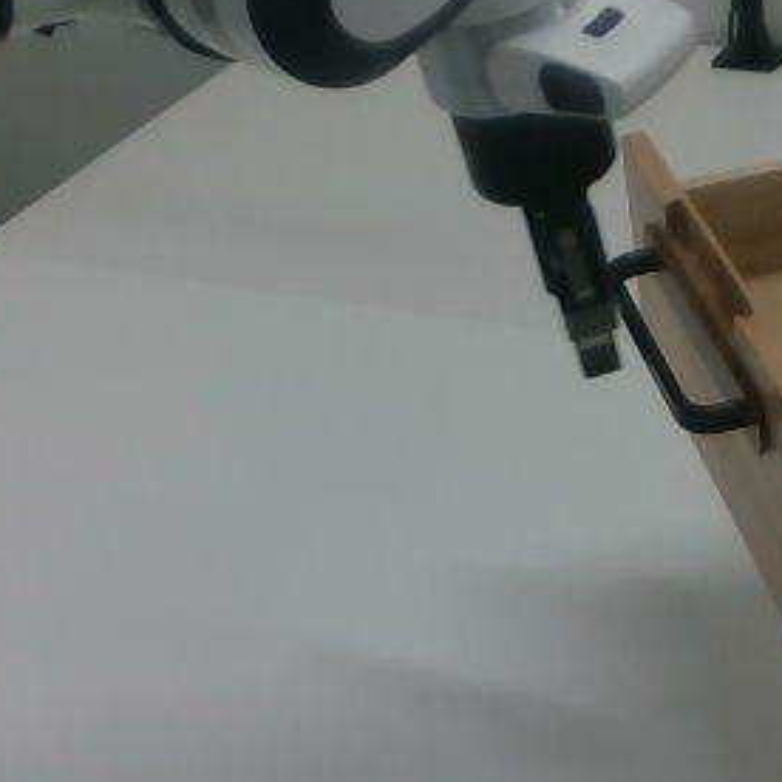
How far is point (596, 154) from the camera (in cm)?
81.1
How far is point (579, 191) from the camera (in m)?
0.81
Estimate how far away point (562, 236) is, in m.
0.82
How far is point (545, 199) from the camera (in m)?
0.81
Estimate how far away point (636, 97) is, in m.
0.74
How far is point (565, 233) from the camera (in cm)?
82.5
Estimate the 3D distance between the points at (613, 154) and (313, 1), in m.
0.20
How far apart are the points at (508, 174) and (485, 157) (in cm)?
1.3
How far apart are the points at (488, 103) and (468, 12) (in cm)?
4.6
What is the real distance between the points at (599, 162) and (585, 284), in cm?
5.8
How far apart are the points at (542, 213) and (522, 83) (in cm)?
7.8
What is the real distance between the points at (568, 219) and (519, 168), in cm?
3.6
